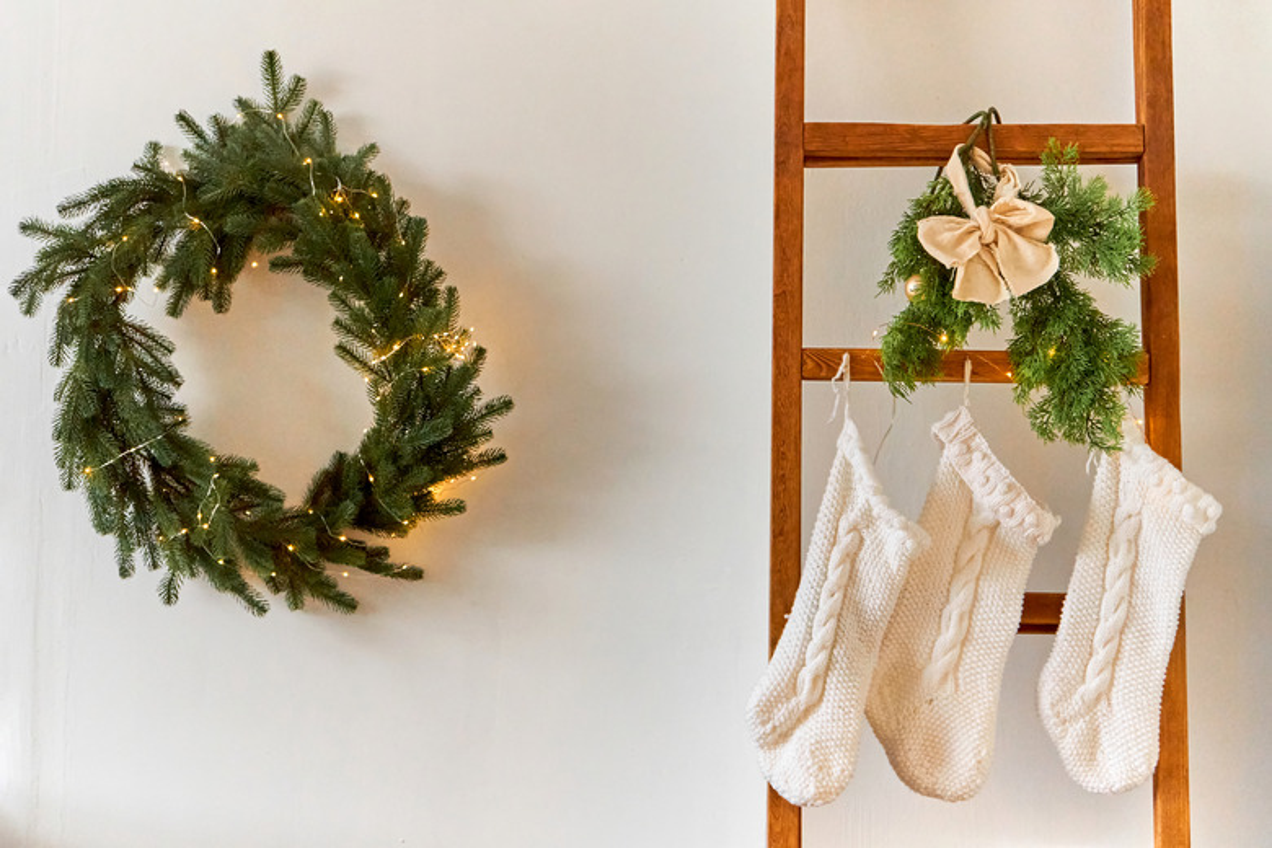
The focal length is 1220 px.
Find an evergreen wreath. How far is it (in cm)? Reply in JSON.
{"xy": [206, 256], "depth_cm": 134.2}
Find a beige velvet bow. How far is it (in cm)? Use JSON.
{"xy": [992, 238], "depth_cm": 119.6}
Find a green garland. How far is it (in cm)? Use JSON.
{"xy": [1042, 318], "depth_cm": 122.3}
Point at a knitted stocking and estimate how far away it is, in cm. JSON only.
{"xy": [958, 618], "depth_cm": 123.1}
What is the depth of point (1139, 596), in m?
1.237
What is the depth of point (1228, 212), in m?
1.379
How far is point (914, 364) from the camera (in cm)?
123.5
